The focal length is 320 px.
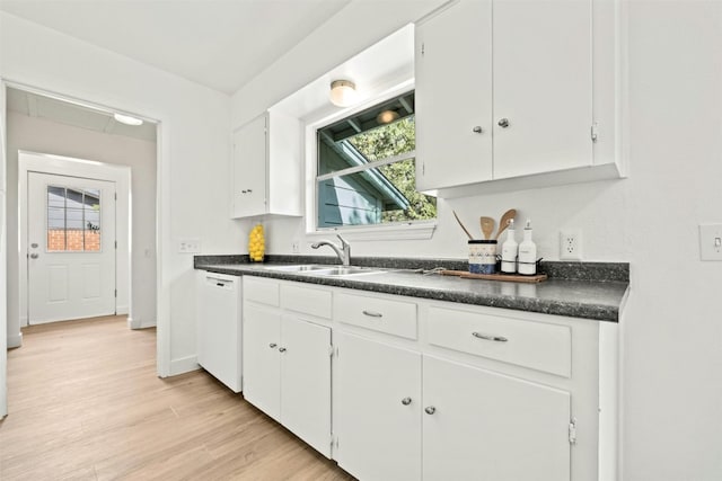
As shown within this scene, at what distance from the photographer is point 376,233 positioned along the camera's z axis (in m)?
2.12

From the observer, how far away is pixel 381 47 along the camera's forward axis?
1787 mm

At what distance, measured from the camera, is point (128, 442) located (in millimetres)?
1692

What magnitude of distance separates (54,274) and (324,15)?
4.83 meters

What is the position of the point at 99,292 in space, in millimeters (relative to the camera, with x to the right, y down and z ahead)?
(-3759, 747, 4645)

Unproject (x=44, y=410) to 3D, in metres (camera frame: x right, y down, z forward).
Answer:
(-1.96, 1.05, 1.99)

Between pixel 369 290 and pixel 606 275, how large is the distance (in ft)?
2.90

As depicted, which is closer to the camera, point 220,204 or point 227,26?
point 227,26

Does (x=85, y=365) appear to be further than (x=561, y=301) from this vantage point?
Yes

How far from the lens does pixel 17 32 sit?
2.01 m

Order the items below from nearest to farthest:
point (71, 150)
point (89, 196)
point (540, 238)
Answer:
point (540, 238) < point (71, 150) < point (89, 196)

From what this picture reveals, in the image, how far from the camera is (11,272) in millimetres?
3182

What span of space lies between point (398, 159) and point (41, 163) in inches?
192

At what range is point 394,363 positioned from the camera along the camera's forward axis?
119cm

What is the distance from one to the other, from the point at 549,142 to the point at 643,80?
395 millimetres

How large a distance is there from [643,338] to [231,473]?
1758mm

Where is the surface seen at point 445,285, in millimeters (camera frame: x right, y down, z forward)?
(304, 163, 1166)

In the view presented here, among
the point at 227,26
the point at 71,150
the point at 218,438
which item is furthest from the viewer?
the point at 71,150

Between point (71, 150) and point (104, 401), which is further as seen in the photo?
point (71, 150)

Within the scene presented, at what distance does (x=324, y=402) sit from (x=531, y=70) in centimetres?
159

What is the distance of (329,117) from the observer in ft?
8.32

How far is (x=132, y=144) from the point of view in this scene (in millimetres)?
4156

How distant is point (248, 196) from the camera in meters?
2.72
